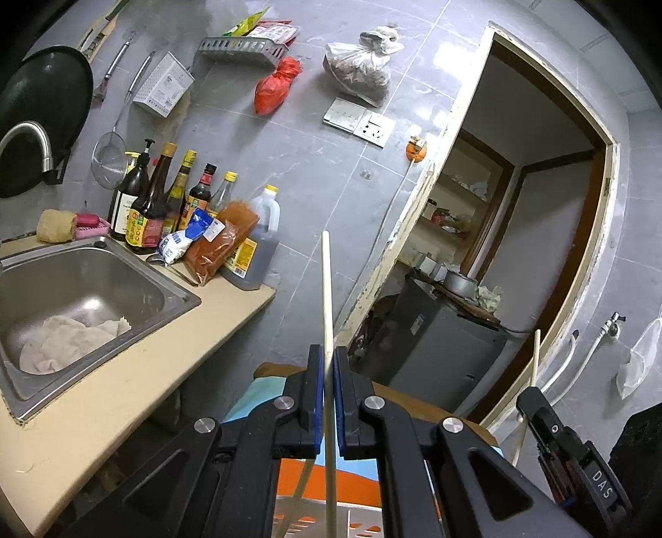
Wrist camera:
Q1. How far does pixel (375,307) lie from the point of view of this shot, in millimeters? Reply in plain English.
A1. From where the picture was taken, pixel (375,307) is about 1742 mm away.

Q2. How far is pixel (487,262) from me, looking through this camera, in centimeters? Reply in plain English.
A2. Relative to the camera, pixel (487,262) sits at a depth of 160.9 cm.

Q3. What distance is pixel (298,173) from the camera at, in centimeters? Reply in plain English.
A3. From the lens, pixel (298,173) is about 60.3 cm away.

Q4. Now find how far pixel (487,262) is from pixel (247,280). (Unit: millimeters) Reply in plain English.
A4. The 3D distance between pixel (247,280) and pixel (487,262) comes to 1718 mm.

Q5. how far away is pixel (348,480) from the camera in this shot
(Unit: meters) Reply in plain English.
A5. The estimated depth of pixel (348,480) from the camera is 0.237 m.

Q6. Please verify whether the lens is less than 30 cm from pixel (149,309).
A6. nope

